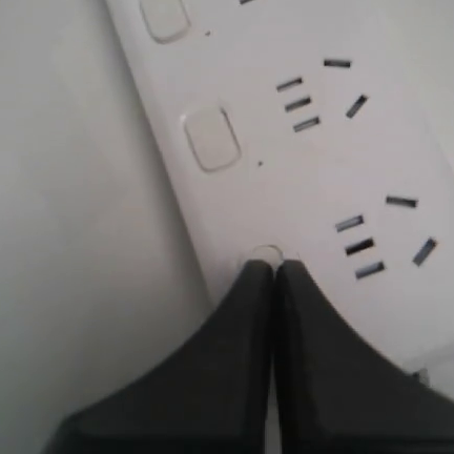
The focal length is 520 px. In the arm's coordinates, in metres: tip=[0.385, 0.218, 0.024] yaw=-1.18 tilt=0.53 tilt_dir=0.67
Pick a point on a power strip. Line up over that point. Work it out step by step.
Power strip: at (302, 155)
Where the gripper would land: (289, 309)
Error right in the image ≈ 0.005 m
Error up in the image ≈ 0.043 m
Image right, in the arm's axes = (cos(yaw), sin(yaw)) = (cos(-1.18), sin(-1.18)) = (0.381, -0.925)
Image up, in the arm's axes = (-sin(yaw), cos(yaw)) = (0.925, 0.381)
Move = error right × image right + error up × image up = 0.005 × (0.381, -0.925) + 0.043 × (0.925, 0.381) = (0.042, 0.012) m
New position = tip + move = (0.385, 0.218) + (0.042, 0.012) = (0.427, 0.230) m
Distance to move = √(0.042² + 0.012²) = 0.044 m
Already lined up (within 0.02 m)? 0.044 ≥ 0.02, so no
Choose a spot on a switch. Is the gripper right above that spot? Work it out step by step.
Switch: at (164, 12)
Where the gripper would land: (289, 309)
Error right in the image ≈ -0.037 m
Error up in the image ≈ 0.087 m
Image right, in the arm's axes = (cos(yaw), sin(yaw)) = (cos(-1.18), sin(-1.18)) = (0.381, -0.925)
Image up, in the arm's axes = (-sin(yaw), cos(yaw)) = (0.925, 0.381)
Move = error right × image right + error up × image up = -0.037 × (0.381, -0.925) + 0.087 × (0.925, 0.381) = (0.066, 0.067) m
New position = tip + move = (0.385, 0.218) + (0.066, 0.067) = (0.451, 0.285) m
Distance to move = √(0.066² + 0.067²) = 0.094 m
Lined up (within 0.02 m)? 0.094 ≥ 0.02, so no
